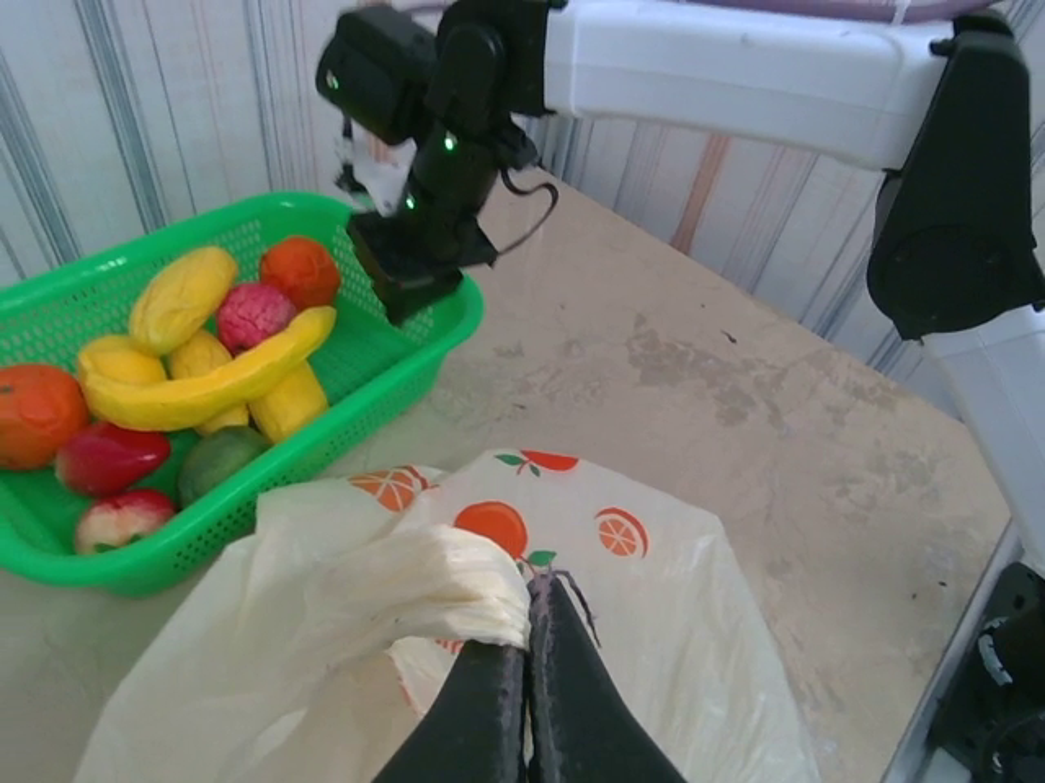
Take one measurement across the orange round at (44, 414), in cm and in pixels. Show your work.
Physical span ≈ 7.3 cm
Endpoints: (44, 364), (44, 467)
Span in pixels = 467 - 364 = 103 px
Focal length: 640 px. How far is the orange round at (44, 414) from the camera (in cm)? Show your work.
Depth = focal length · physical span / span in pixels = 640 · 7.3 / 103 = 45.4 cm
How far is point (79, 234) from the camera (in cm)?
58.5
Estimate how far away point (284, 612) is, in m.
0.346
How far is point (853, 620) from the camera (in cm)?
47.6
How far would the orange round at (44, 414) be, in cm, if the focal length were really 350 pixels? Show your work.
Depth = focal length · physical span / span in pixels = 350 · 7.3 / 103 = 24.8 cm
